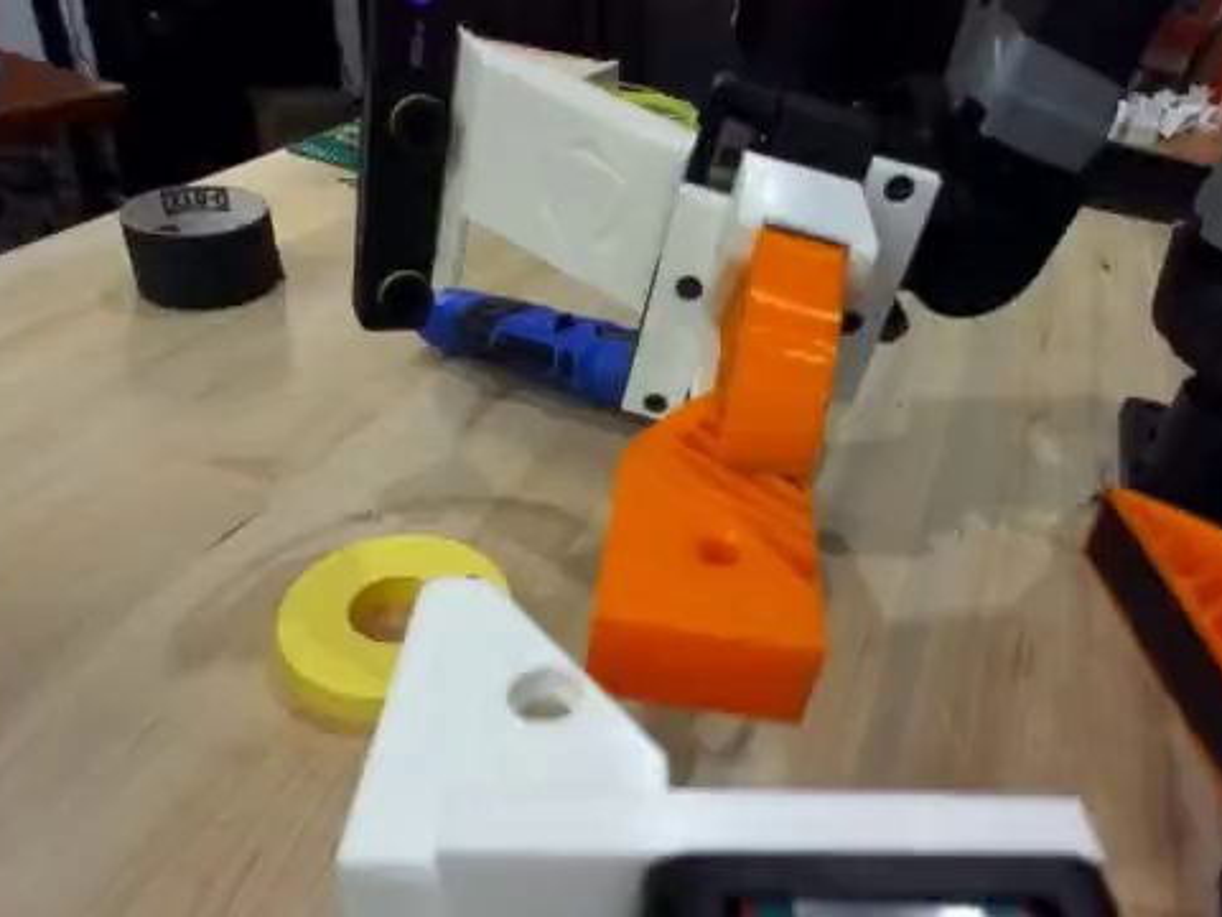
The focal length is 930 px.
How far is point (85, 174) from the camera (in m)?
2.518
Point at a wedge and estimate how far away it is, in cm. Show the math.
Location: (721, 523)
Endpoints: (622, 452), (811, 480)
Apparent size = √((811 − 622)² + (480 − 452)²) = 191 px
True size ≈ 3.8 cm
Distance = focal length × true size / apparent size = 930 × 3.8 / 191 = 18.5 cm
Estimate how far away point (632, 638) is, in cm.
15.1
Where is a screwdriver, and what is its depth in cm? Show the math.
Location: (530, 345)
Endpoints: (519, 372), (541, 307)
Apparent size = √((541 − 519)² + (372 − 307)²) = 69 px
True size ≈ 3.9 cm
Distance = focal length × true size / apparent size = 930 × 3.9 / 69 = 52.6 cm
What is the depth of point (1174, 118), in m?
1.551
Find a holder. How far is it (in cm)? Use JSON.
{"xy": [505, 727], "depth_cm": 12.4}
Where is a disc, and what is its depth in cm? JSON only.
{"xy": [378, 615], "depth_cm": 37.4}
